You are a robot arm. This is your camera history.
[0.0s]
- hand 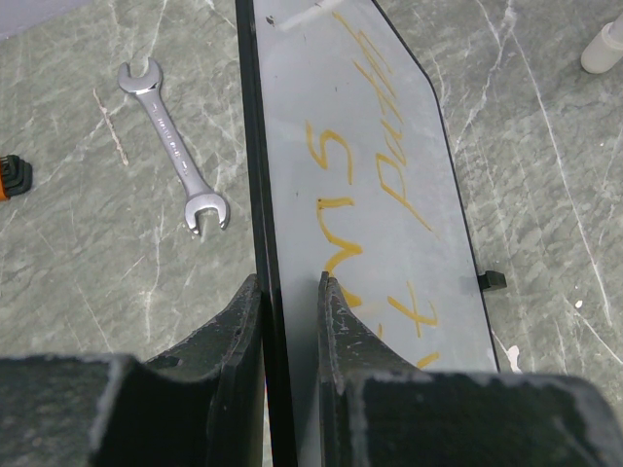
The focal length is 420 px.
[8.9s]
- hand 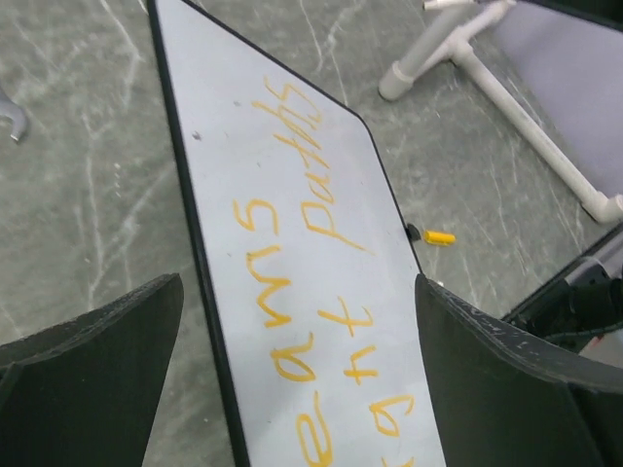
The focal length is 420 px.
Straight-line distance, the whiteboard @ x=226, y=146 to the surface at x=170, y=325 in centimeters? 15.6 cm.
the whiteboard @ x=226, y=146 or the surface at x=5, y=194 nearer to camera The whiteboard @ x=226, y=146.
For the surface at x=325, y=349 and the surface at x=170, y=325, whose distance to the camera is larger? The surface at x=325, y=349.
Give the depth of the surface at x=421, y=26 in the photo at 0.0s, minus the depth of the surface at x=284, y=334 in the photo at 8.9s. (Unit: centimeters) 24.1 cm.
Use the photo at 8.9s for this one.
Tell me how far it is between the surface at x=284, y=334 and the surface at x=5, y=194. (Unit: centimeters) 27.6 cm.
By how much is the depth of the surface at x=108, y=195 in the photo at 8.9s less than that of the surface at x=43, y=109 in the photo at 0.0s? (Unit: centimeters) 7.9 cm.
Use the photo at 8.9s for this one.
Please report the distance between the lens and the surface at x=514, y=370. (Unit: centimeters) 7.4 cm.
